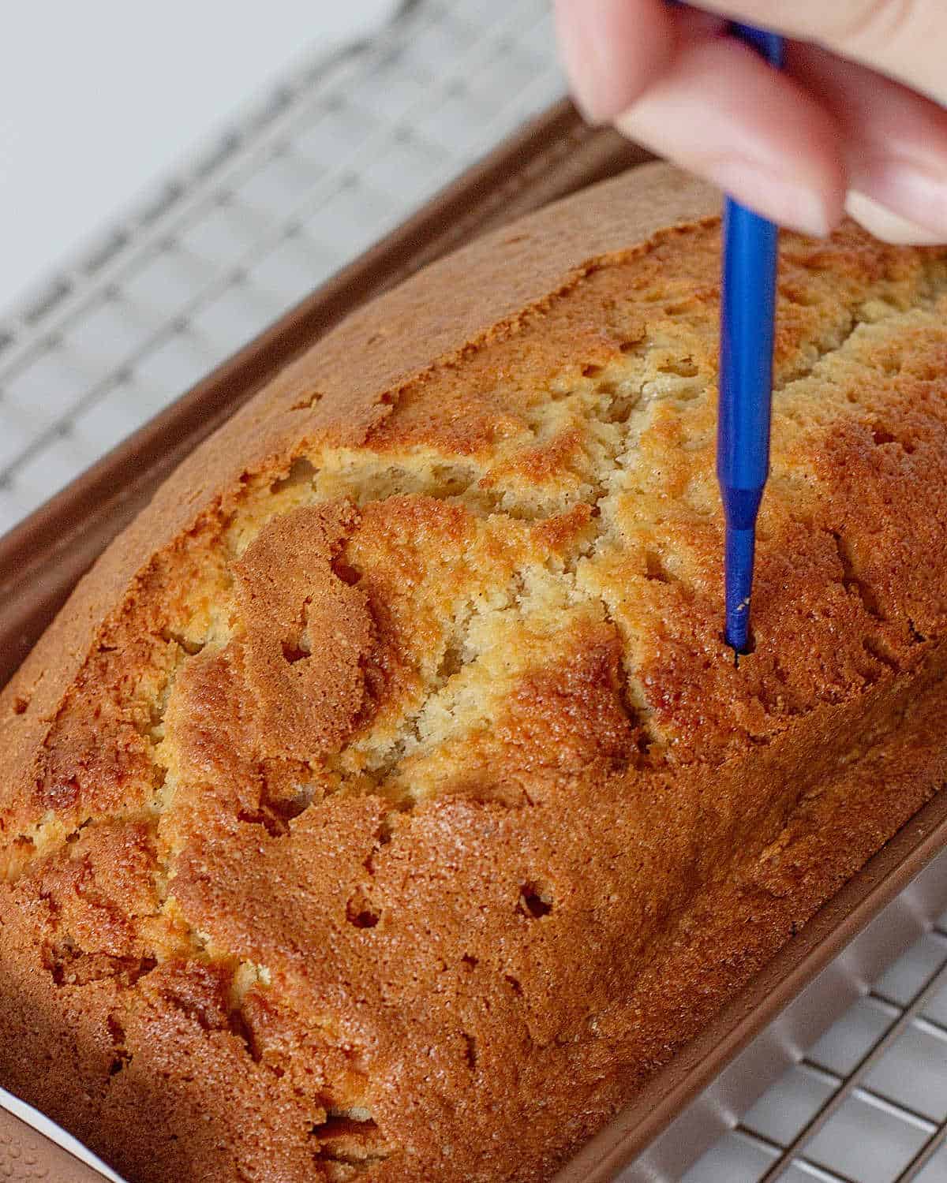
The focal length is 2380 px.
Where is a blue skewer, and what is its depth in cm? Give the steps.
Pixel: (746, 378)
Edge pixels: (736, 653), (755, 28)
Apparent span = √((755 - 736)² + (653 - 28)²) = 625 px
Real span ≈ 7.5 cm
Depth = focal length · real span / apparent span = 2380 · 7.5 / 625 = 28.6 cm
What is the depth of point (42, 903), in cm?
34.0
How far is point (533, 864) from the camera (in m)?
0.331
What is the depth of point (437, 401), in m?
0.373
